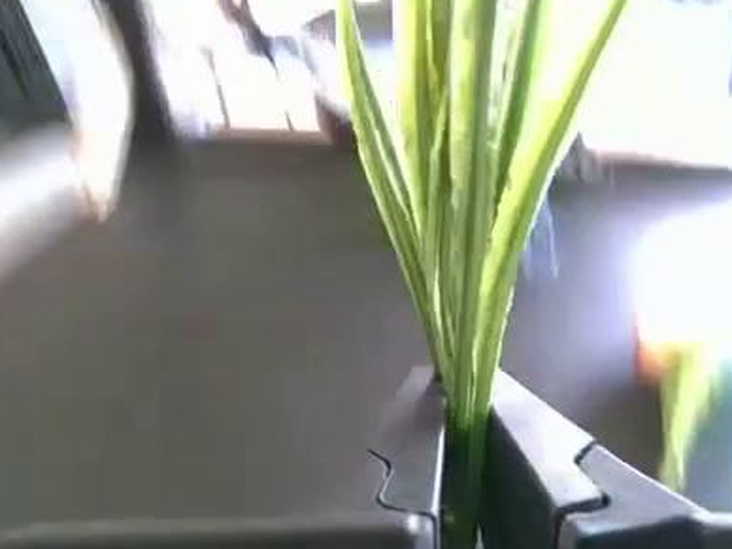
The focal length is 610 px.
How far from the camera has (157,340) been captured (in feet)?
1.14

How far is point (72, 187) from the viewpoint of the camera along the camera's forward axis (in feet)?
1.65

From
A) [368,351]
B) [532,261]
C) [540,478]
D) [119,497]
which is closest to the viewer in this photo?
[540,478]

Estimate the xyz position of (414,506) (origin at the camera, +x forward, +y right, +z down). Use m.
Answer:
(0.059, 0.005, 0.023)

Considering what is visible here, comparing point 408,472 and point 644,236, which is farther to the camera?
point 644,236

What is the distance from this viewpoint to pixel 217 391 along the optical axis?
31.1cm

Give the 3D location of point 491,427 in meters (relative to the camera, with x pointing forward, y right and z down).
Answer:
(0.082, 0.017, 0.021)

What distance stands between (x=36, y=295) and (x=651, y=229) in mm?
422

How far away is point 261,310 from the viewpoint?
367 millimetres

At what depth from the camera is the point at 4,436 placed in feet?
0.94

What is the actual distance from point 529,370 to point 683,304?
12.6 centimetres

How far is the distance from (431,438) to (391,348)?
26.4cm

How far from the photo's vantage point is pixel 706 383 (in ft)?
1.02

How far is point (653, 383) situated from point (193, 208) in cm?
34.2

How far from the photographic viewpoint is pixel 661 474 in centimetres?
26.3

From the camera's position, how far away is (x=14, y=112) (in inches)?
25.36

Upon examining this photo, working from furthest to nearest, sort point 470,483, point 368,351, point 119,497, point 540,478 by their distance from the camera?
point 368,351, point 119,497, point 470,483, point 540,478

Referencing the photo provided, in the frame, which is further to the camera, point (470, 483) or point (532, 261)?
point (532, 261)

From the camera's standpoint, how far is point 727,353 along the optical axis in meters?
0.33

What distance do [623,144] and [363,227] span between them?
0.28 meters

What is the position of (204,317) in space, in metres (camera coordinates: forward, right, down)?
(0.362, -0.093, 0.025)

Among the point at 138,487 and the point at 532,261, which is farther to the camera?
the point at 532,261

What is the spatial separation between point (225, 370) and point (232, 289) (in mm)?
74
